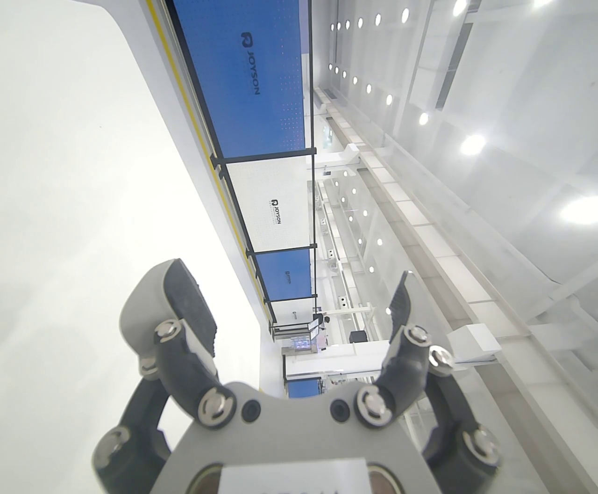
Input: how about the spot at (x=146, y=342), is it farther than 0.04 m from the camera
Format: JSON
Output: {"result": true}
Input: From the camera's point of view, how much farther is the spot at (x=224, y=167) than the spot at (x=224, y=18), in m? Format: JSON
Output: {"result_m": 0.60}
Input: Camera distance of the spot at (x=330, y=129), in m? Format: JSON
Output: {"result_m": 6.17}
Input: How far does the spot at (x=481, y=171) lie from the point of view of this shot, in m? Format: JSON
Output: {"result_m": 3.11}
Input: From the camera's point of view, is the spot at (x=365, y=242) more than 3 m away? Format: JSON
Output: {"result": true}
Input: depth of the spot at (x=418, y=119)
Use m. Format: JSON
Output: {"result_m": 4.09}
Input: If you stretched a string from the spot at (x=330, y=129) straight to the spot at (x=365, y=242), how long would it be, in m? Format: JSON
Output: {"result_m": 3.53}
